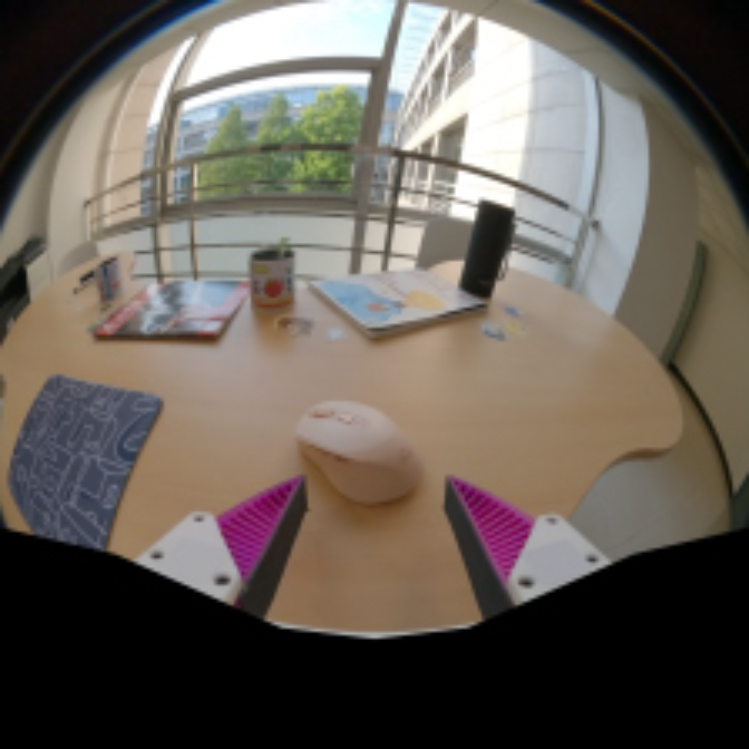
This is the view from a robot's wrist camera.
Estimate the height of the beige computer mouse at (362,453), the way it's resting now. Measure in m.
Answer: 0.038 metres.
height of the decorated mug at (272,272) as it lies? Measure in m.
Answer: 0.082 metres.
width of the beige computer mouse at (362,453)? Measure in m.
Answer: 0.069 metres.
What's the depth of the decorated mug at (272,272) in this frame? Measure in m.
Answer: 0.383 metres.
